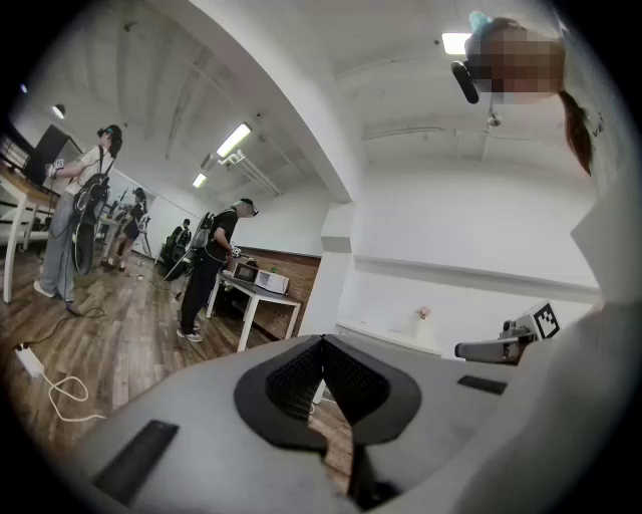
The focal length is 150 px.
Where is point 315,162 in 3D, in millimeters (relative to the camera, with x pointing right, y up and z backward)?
(-54, 991, -1445)

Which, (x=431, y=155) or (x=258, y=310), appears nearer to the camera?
(x=431, y=155)

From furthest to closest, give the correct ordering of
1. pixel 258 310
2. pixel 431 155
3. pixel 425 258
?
pixel 258 310 > pixel 431 155 > pixel 425 258

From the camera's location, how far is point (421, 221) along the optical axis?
152.4 centimetres

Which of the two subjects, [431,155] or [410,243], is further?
[431,155]

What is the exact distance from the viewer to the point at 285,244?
2.627m

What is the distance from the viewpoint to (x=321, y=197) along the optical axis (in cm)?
260.9

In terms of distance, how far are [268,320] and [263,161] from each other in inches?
132.68

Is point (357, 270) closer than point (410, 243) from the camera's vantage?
No

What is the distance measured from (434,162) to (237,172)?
14.769ft

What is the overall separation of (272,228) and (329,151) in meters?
2.064

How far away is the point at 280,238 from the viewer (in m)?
2.760

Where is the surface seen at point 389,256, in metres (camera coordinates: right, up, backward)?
(0.761, -0.007, -1.578)

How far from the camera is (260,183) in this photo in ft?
10.365

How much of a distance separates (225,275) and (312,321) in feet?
4.777

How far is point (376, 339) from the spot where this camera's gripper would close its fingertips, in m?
1.089

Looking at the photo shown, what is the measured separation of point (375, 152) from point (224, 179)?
4435 mm

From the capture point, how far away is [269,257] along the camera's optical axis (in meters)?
2.970

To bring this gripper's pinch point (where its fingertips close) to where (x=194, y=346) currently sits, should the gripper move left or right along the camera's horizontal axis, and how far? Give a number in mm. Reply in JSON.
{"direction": "left", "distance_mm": 1308}

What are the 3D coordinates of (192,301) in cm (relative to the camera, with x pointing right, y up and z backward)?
(-139.0, -49.6, -131.0)

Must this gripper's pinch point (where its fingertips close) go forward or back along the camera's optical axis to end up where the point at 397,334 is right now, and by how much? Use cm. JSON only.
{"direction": "forward", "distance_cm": 105.4}

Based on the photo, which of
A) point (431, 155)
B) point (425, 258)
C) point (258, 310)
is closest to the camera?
point (425, 258)

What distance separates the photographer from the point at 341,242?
71.34 inches

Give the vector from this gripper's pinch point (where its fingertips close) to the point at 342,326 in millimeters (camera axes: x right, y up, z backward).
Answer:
(167, -512, -1022)

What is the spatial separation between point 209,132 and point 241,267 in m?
3.249

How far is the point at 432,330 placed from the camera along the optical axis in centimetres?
119.0

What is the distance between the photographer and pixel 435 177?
159.8cm
